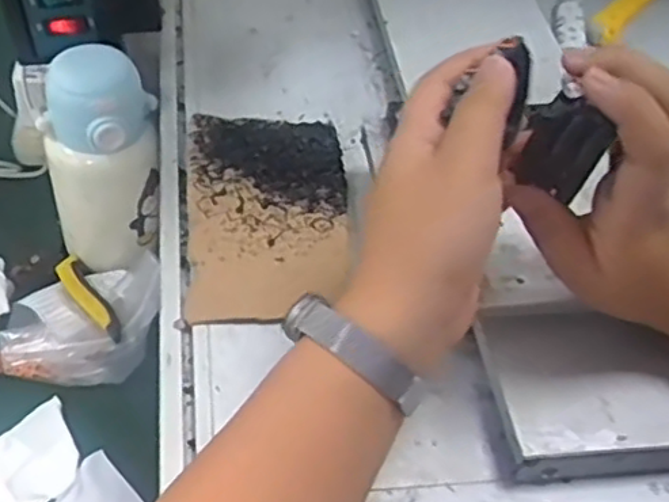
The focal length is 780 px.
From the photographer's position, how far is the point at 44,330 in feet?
1.776

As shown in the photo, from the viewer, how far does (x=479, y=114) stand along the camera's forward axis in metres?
0.312

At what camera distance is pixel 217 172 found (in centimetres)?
49.0

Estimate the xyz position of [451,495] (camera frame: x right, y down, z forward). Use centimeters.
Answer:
(5.5, 11.6, 37.1)

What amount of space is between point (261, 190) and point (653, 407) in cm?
24.9

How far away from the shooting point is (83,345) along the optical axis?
0.538 meters

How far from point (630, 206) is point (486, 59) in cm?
8.4

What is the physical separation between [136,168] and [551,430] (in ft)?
1.110

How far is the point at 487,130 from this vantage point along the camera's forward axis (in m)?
0.310

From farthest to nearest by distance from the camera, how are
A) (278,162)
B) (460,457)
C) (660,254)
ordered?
(278,162), (460,457), (660,254)

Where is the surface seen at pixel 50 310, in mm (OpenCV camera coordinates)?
(-216, 45, 575)

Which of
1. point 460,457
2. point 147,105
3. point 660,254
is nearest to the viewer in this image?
point 660,254

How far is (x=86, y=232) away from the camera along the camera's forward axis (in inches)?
23.16

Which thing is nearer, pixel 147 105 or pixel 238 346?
pixel 238 346

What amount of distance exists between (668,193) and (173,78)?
0.366 metres

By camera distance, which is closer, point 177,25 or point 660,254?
point 660,254

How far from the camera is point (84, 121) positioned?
0.514 meters

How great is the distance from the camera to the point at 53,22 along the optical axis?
1.803 ft

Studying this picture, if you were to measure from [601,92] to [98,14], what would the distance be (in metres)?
0.383

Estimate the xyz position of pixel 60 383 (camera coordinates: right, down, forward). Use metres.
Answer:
(-0.197, 0.095, 0.542)

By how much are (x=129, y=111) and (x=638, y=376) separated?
1.185ft

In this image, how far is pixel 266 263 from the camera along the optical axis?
1.470 ft
